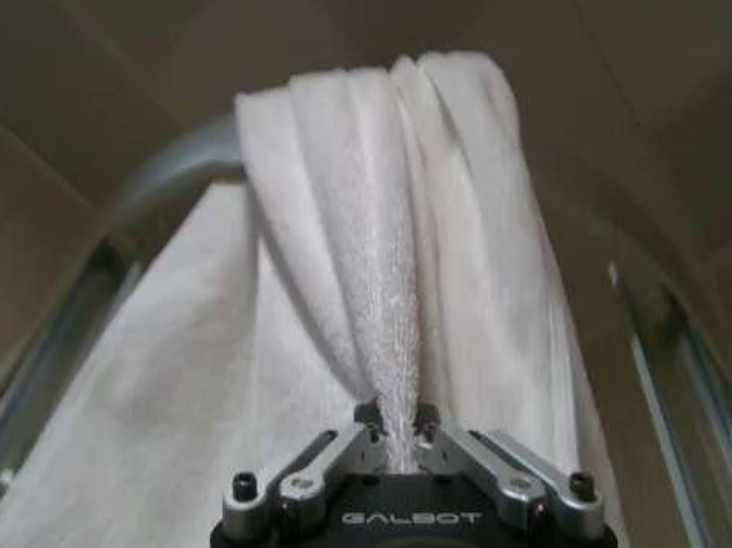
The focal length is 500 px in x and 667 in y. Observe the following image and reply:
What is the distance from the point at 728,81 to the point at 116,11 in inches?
38.86

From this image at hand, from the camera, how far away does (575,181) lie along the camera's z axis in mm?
491

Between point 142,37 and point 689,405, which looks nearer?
point 689,405

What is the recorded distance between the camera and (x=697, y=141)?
0.834 metres

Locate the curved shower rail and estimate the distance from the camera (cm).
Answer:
(164, 178), 52.7 cm

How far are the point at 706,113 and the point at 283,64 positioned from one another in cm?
70.1

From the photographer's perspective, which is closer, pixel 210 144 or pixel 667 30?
pixel 210 144

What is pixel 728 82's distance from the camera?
0.778 meters

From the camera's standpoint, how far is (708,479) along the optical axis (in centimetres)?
42.5

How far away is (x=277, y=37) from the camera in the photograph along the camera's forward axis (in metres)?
0.812

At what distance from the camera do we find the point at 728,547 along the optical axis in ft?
1.288

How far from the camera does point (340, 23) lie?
2.596 ft

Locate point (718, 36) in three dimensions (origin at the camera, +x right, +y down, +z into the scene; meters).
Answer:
(0.535, -0.271, 0.744)

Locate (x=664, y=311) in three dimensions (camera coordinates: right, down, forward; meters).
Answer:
(0.325, 0.030, 0.541)

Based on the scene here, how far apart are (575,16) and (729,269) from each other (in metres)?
0.491

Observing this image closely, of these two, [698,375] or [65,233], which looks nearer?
[698,375]

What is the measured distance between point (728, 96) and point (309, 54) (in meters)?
0.678

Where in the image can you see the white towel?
(380, 277)

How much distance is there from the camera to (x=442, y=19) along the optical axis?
773mm
